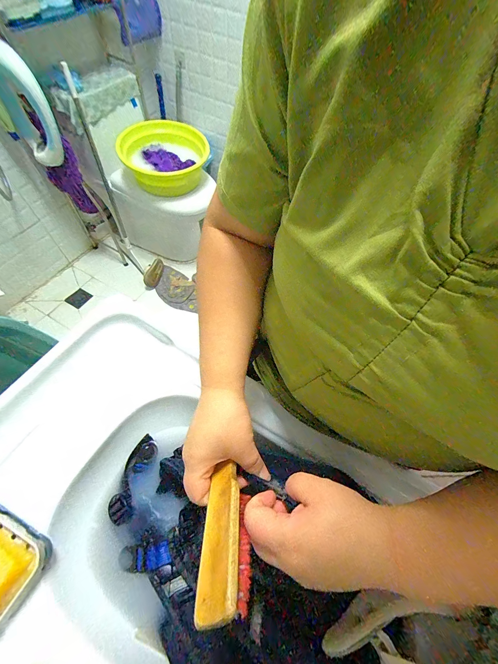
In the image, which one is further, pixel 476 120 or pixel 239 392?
pixel 239 392

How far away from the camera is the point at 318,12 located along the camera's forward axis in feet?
0.447

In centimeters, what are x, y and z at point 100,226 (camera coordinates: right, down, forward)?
(-83.9, -59.4, 152.6)

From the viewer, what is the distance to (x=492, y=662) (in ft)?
0.844

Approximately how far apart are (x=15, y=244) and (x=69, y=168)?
0.435 metres

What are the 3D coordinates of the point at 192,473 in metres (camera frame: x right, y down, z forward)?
(-0.057, 0.144, 0.274)

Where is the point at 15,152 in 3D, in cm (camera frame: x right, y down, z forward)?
(-88.5, -68.1, 102.7)

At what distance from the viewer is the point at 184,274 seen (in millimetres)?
1533

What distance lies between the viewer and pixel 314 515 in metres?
0.228

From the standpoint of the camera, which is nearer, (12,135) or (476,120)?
(476,120)

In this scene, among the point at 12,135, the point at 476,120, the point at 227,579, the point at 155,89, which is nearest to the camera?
the point at 476,120

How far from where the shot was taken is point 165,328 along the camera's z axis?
1.534 meters

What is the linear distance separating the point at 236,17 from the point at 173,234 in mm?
874

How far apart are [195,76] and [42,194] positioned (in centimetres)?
85.8

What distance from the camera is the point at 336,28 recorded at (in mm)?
134

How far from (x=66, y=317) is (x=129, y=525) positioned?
1.274m

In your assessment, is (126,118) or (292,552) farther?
(126,118)

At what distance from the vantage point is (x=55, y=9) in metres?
0.859

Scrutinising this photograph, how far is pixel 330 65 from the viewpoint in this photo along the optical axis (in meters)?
0.141

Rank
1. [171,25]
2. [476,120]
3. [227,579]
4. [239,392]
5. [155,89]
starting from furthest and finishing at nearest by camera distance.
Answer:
1. [155,89]
2. [171,25]
3. [239,392]
4. [227,579]
5. [476,120]

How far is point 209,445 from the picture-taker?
27.2cm

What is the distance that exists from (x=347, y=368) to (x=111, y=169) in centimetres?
147.7
